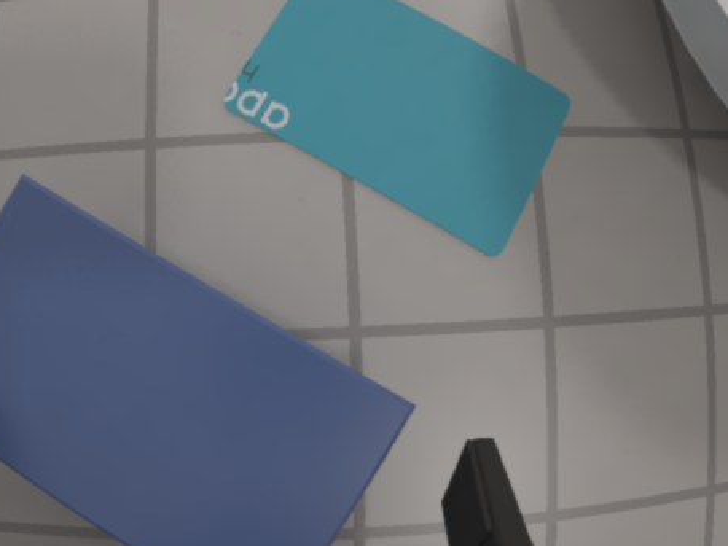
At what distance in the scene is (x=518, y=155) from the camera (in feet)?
0.609

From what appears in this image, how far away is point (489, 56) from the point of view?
18.8 centimetres

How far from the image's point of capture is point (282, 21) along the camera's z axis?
0.602 ft

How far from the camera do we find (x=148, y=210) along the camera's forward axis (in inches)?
6.87

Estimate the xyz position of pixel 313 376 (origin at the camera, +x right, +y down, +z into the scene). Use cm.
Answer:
(-0.9, 1.9, 12.2)

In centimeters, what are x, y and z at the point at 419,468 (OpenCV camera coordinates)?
(1.5, 5.1, 17.4)

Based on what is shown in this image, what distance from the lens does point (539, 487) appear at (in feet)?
0.579

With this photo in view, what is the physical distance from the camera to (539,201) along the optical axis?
18.5cm

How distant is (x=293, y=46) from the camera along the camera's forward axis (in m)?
0.183

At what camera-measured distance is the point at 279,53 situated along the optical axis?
0.598ft
